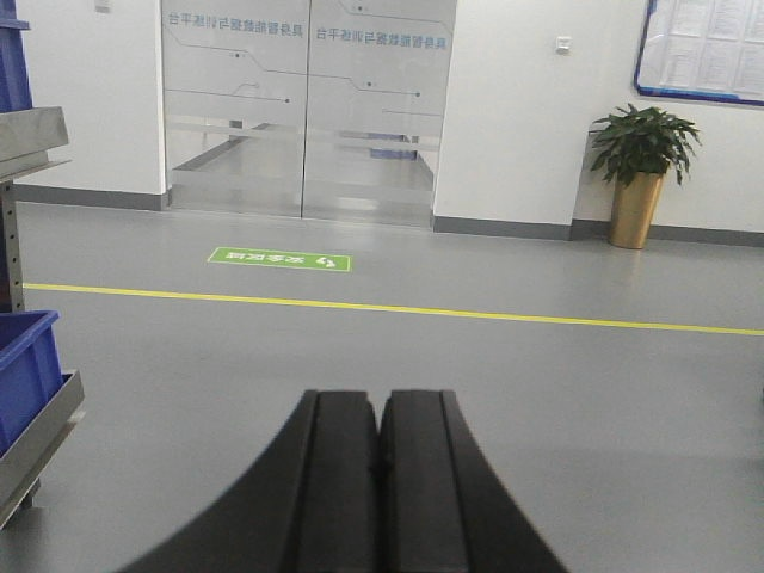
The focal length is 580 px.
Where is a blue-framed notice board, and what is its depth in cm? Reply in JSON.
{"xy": [703, 48], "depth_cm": 394.3}
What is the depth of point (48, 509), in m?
1.339
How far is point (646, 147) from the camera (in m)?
3.725
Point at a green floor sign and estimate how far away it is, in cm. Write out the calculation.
Position in the image: (277, 260)
Edges: (212, 254), (351, 264)
Span in pixels = sqrt((351 - 212)^2 + (264 - 254)^2) = 139 px
Actual span: about 75.6 cm
Depth = focal length * actual span / span in pixels = 580 * 75.6 / 139 = 315.5 cm
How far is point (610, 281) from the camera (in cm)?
324.1
